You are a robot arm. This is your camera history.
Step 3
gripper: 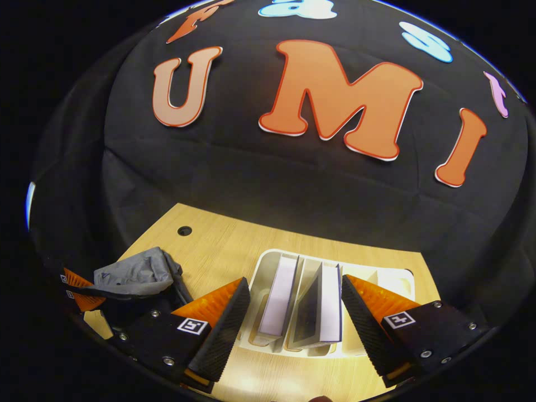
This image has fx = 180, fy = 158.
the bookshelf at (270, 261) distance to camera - 0.324 meters.
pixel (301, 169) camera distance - 0.460 meters.
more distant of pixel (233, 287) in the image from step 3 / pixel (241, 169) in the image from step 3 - Pixel (241, 169) in the image from step 3.
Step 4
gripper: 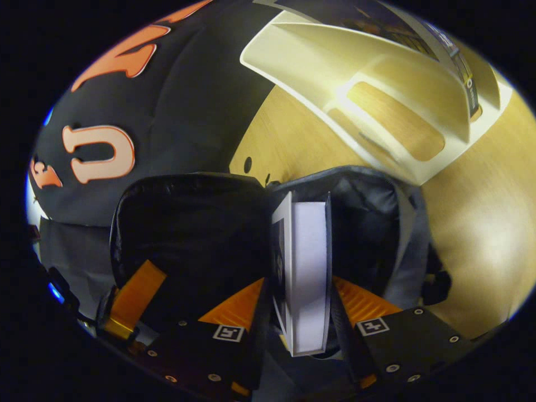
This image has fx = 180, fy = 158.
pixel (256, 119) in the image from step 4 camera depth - 0.492 meters.
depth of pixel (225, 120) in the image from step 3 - 0.421 meters.
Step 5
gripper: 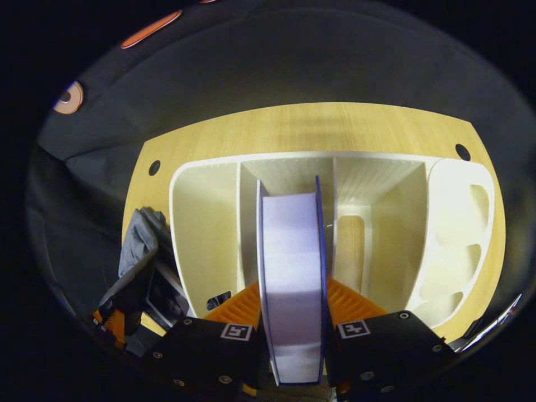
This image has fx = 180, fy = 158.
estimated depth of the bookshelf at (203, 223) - 0.222 meters.
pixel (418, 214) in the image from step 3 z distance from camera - 0.432 meters.
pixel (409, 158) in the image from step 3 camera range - 0.344 meters.
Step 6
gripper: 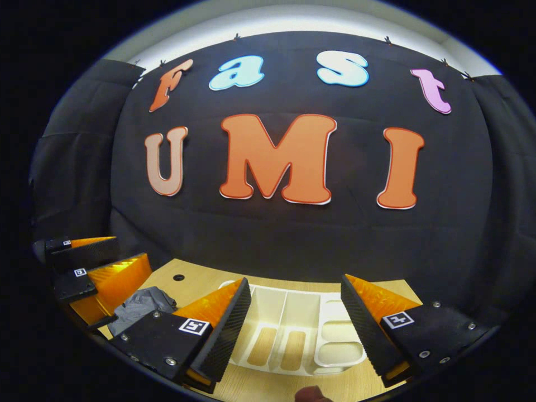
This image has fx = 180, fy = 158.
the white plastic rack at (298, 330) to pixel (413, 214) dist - 0.533 meters.
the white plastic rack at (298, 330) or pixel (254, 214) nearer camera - The white plastic rack at (298, 330).
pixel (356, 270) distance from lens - 0.539 meters.
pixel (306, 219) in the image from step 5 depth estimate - 0.115 meters.
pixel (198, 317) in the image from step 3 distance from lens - 0.082 meters.
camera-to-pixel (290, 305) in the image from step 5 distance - 0.097 meters.
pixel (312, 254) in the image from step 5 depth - 0.107 meters.
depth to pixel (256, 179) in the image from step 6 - 0.537 meters.
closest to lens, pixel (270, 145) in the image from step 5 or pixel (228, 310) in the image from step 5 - Pixel (228, 310) in the image from step 5.
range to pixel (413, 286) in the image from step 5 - 0.098 meters.
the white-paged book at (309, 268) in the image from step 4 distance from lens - 0.103 meters.
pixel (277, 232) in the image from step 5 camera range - 0.116 meters.
